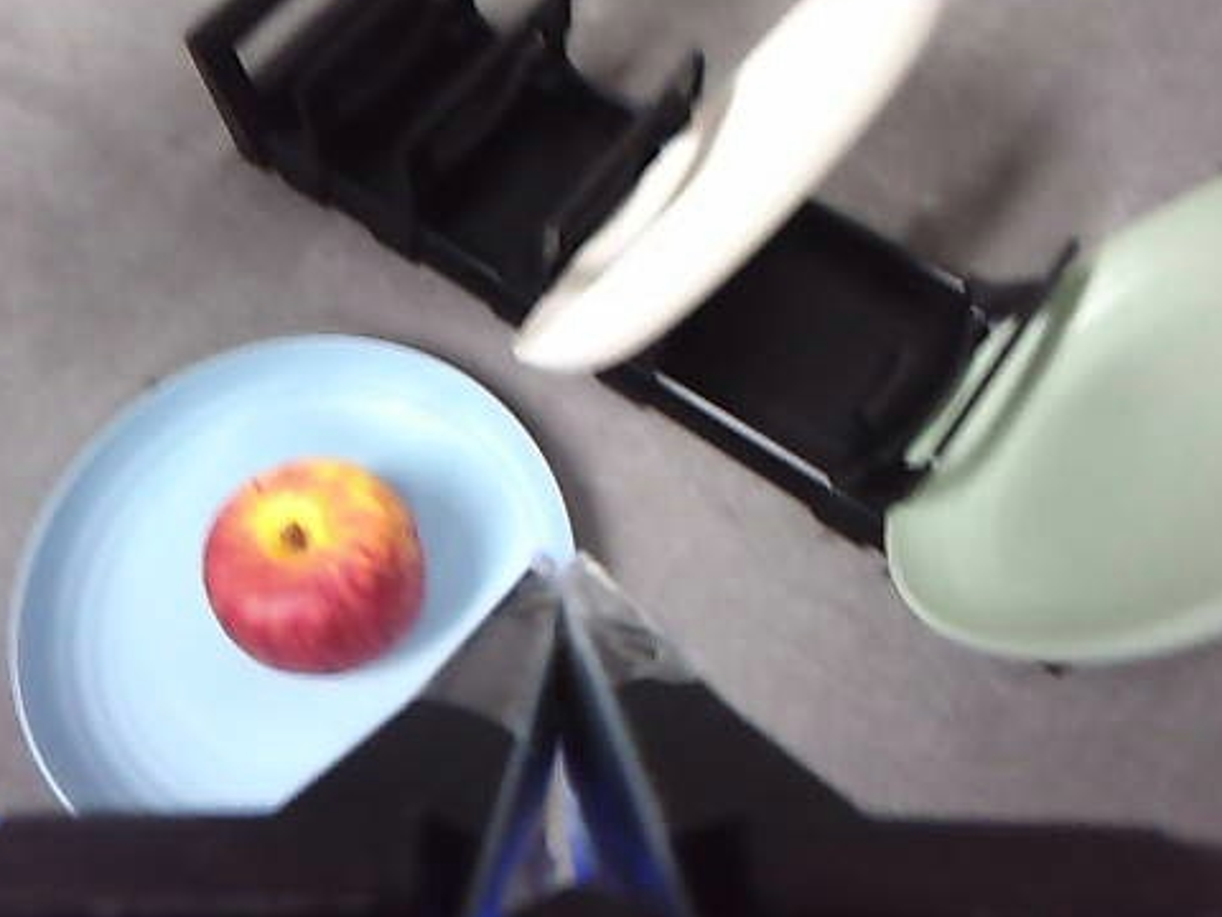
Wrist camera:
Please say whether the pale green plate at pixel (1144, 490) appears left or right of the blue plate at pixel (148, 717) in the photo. right
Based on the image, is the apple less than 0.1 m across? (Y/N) Y
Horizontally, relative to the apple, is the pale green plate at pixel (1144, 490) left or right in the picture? right
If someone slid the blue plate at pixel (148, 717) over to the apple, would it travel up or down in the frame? up
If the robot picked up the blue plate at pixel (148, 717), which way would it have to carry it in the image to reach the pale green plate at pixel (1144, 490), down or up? up
